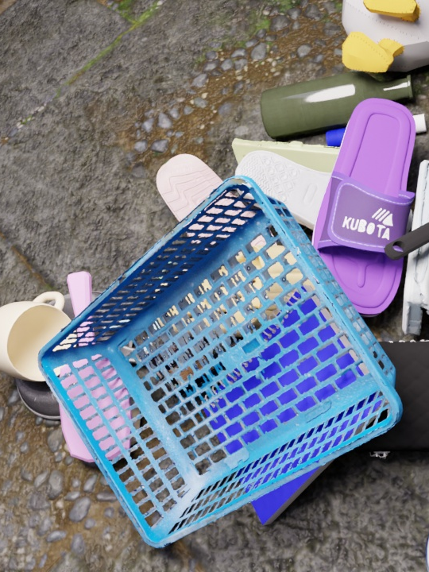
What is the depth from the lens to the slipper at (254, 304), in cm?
86.8
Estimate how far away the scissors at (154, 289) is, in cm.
94.7
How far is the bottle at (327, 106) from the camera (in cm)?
100.8
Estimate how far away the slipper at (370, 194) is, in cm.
83.2
